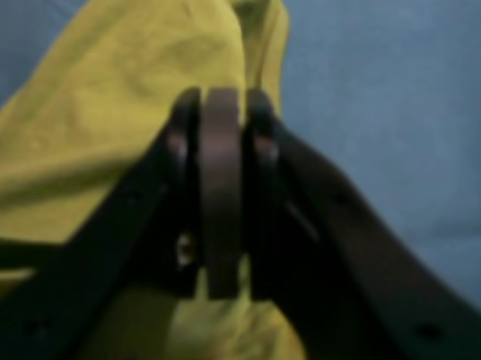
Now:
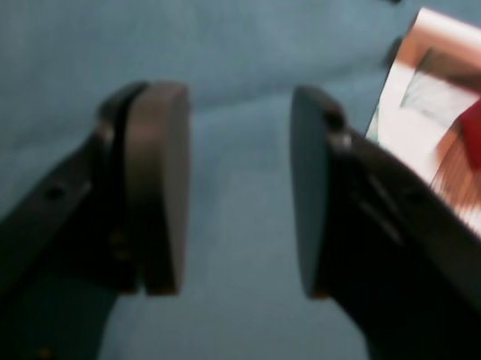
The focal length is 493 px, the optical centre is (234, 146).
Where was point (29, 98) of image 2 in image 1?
hidden
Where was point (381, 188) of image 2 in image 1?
on the gripper
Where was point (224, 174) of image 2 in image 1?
hidden
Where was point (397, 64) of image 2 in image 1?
out of view
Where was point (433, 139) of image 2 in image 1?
out of view
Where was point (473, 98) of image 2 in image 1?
out of view
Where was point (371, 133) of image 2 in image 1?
out of view
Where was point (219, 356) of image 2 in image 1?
out of view
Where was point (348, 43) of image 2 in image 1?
out of view
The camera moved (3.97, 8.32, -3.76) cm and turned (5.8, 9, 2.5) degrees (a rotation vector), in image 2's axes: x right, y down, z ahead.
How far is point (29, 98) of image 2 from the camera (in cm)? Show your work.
Same point in image 1: hidden, so can't triangulate
Depth ~ 25.0 cm
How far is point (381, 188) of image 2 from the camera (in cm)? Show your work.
Same point in image 1: it moves with the camera, so can't triangulate
Depth ~ 8.0 cm
